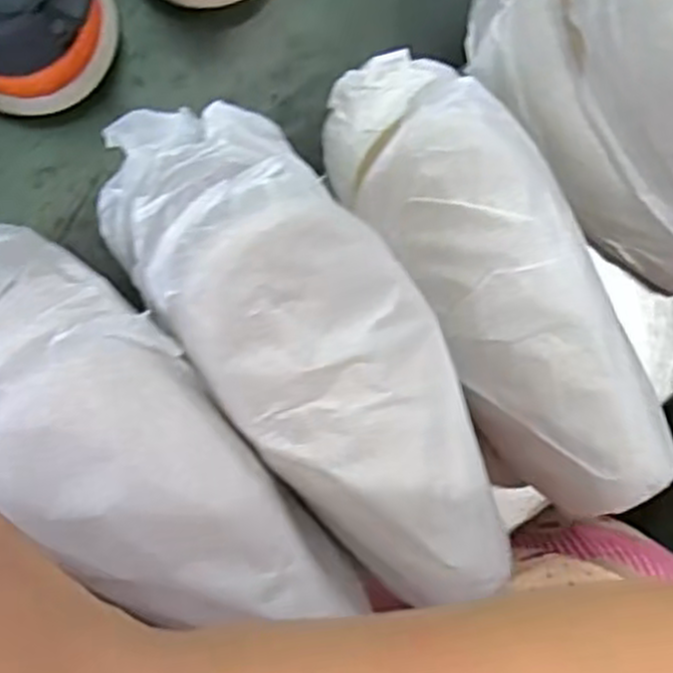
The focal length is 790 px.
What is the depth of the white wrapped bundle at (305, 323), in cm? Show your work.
Edge pixels: (137, 110), (485, 597)
Physical size ≈ 26.5 cm
Size in the image = √((485 - 137)² + (597 - 110)²) = 599 px
Depth = focal length × physical size / size in the image = 790 × 26.5 / 599 = 34.9 cm
